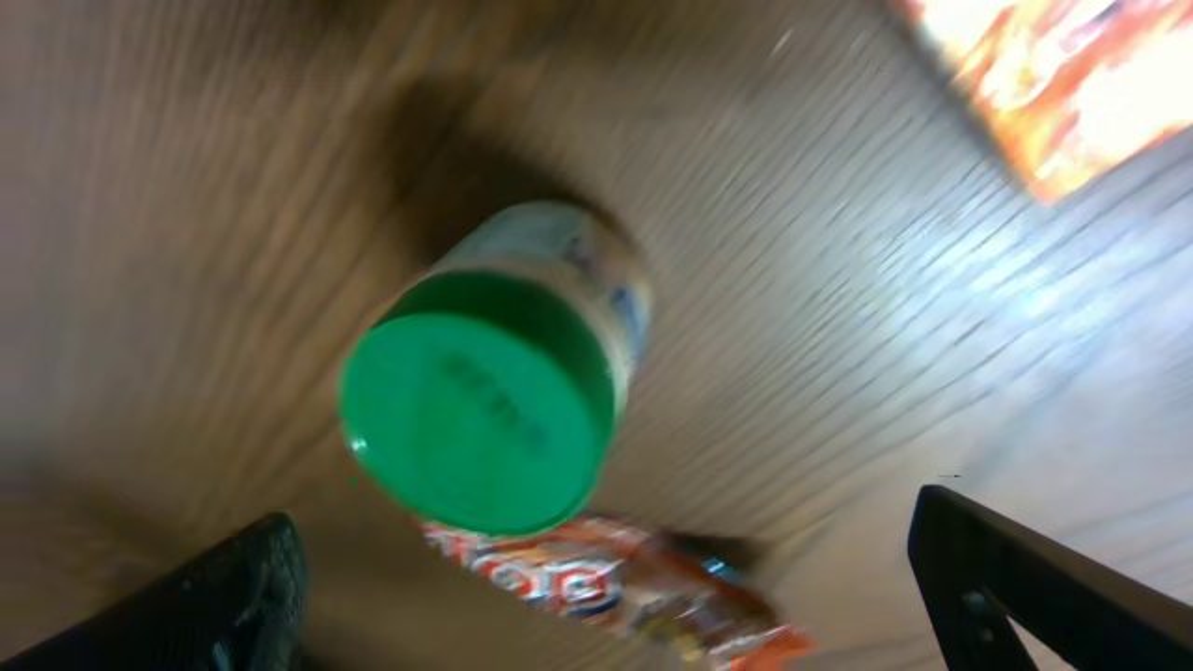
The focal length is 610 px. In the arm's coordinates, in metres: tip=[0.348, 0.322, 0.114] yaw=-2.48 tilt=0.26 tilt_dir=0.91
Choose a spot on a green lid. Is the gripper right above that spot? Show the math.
Green lid: at (481, 403)
Spot straight below the gripper: (688, 269)
Offset right in the picture ≈ -0.035 m
Offset up in the picture ≈ -0.002 m
Picture right, in the arm's axes = (cos(yaw), sin(yaw)) = (cos(-2.48), sin(-2.48)) = (-0.789, -0.614)
Picture up, in the arm's axes = (-sin(yaw), cos(yaw)) = (0.614, -0.789)
Move = offset right × picture right + offset up × picture up = -0.035 × (-0.789, -0.614) + (-0.002) × (0.614, -0.789) = (0.026, 0.023) m
Goal = tip + move = (0.348, 0.322) + (0.026, 0.023) = (0.374, 0.345) m
Length of the move = √(0.026² + 0.023²) = 0.035 m
Lined up (within 0.02 m)? 0.035 ≥ 0.02, so no
